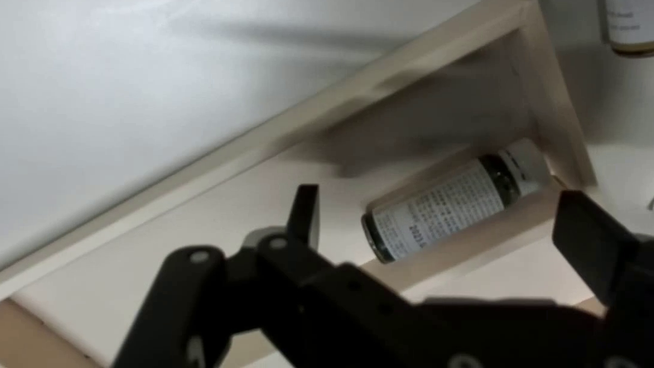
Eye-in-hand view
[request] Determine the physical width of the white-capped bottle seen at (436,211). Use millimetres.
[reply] 23 millimetres
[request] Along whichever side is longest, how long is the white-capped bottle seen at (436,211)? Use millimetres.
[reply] 80 millimetres
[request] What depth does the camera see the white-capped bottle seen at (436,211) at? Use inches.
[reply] 7.1 inches
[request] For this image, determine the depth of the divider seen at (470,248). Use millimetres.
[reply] 194 millimetres
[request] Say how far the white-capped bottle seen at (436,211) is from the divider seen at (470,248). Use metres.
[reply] 0.028 metres
